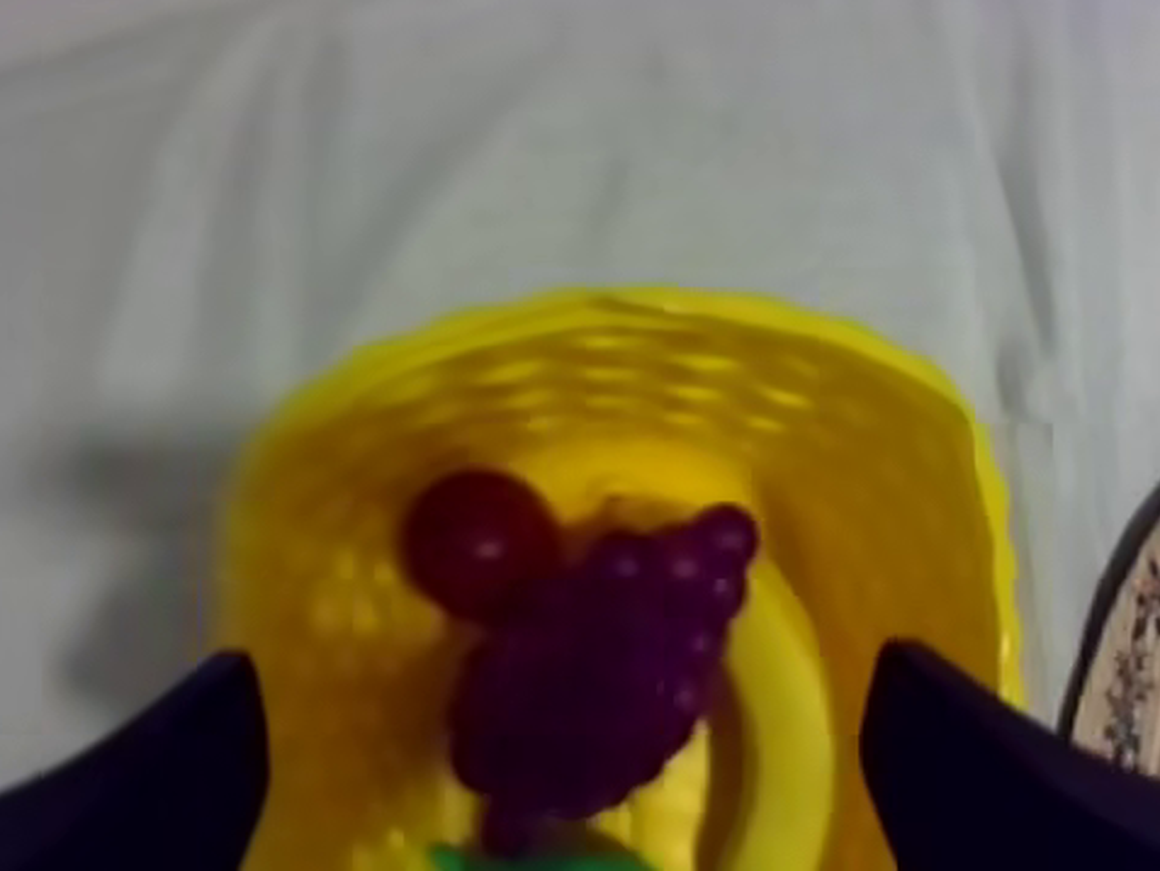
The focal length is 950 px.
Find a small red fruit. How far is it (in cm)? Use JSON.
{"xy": [480, 541], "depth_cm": 28.9}
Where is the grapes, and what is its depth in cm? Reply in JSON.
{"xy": [594, 677], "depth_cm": 25.8}
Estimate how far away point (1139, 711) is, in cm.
28.9
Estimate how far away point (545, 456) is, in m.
0.311
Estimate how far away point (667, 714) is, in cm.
26.1
